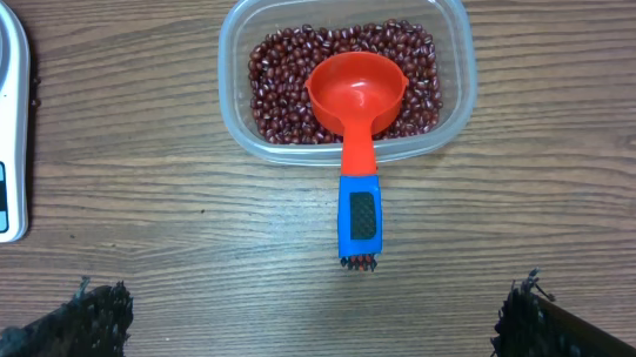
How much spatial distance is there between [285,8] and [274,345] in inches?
9.53

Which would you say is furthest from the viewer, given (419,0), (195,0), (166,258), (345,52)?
(195,0)

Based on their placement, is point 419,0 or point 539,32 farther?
point 539,32

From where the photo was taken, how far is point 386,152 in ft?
0.748

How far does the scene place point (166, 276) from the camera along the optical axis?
11.75 inches

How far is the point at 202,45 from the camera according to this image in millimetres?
320

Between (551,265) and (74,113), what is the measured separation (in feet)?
1.309

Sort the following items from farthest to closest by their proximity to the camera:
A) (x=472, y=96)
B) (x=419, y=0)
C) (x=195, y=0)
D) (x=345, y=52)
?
(x=195, y=0) > (x=345, y=52) > (x=419, y=0) > (x=472, y=96)

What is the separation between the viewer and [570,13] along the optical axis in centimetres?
30.3

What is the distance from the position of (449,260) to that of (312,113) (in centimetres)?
15.0

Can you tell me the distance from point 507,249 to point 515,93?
122mm

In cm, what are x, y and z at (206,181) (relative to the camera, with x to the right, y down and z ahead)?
(-8.9, 0.2, 30.5)

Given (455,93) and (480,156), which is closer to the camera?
(455,93)

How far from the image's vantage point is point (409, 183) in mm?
295

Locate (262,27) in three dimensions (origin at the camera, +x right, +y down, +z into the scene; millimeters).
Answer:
(-38, -105, 263)

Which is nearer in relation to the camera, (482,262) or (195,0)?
(482,262)

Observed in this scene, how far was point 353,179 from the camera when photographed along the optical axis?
210mm

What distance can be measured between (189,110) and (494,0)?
267 millimetres

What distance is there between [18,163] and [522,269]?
1.297ft

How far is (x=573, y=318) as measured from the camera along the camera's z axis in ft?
0.248

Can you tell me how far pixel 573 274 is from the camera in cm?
28.0

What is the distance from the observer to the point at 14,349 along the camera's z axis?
62 millimetres

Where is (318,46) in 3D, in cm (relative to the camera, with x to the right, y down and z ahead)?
(0.0, -9.8, 27.9)
